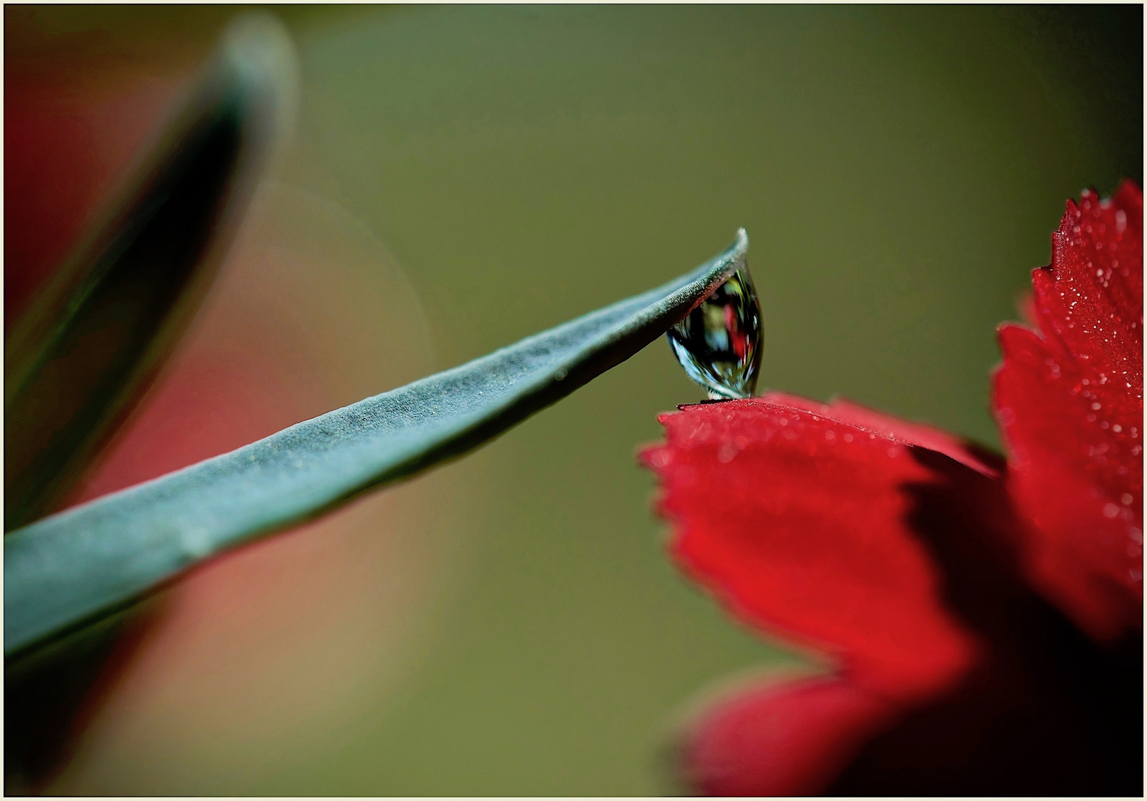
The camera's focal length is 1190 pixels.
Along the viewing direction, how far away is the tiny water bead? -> Approximately 4.1 cm
